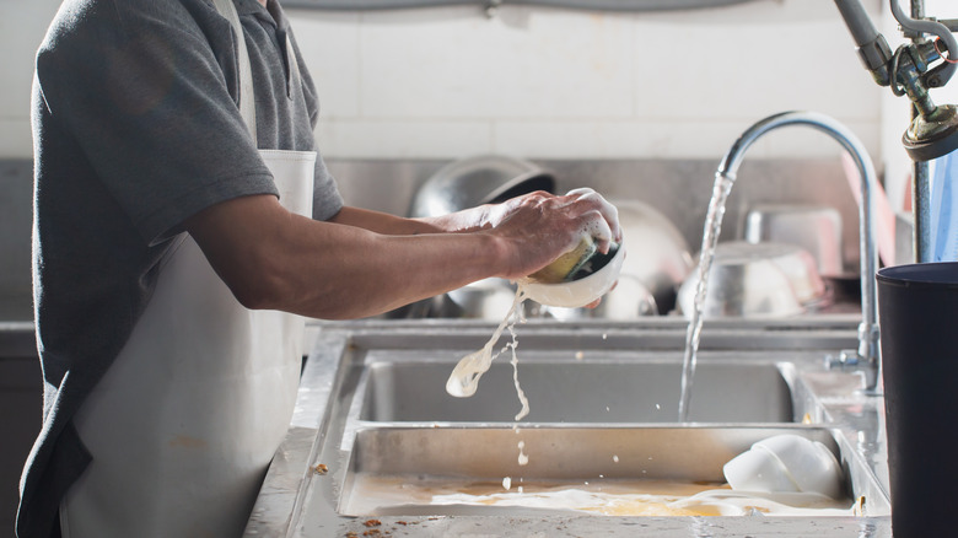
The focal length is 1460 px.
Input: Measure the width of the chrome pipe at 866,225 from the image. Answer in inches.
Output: Somewhere near 7.5 in.
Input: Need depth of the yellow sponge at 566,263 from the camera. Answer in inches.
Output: 56.7 in from the camera.
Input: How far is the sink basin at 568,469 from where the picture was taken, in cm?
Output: Approximately 164.3 cm.
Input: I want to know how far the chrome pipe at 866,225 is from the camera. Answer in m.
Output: The chrome pipe at 866,225 sits about 1.731 m away.
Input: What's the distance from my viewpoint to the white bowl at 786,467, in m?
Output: Maybe 1.526 m.
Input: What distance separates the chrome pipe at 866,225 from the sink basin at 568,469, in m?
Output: My estimate is 0.463 m.
